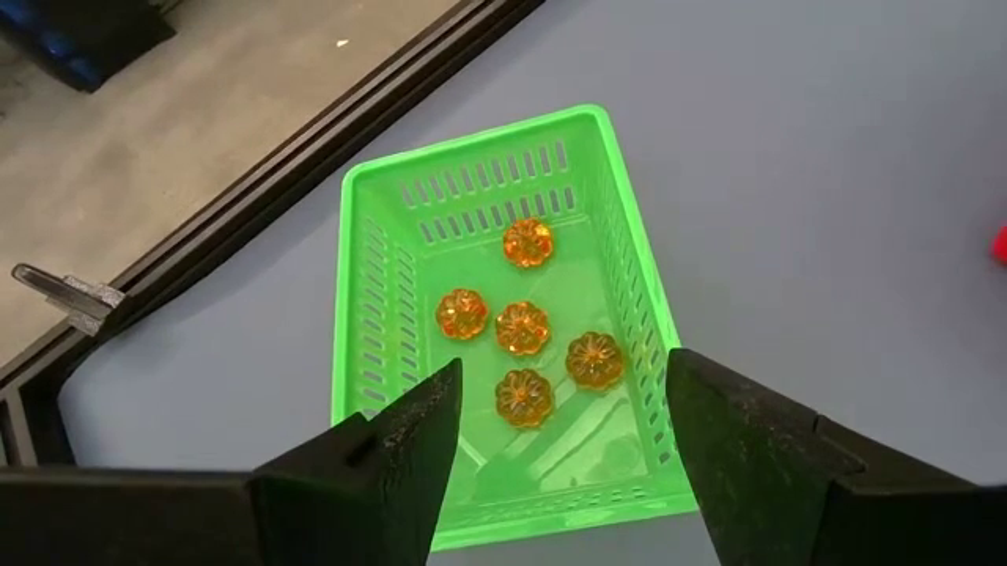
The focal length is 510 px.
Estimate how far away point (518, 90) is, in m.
0.31
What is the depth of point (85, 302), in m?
0.26
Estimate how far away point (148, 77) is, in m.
1.86
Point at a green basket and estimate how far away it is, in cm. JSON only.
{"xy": [502, 315], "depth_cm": 22.5}
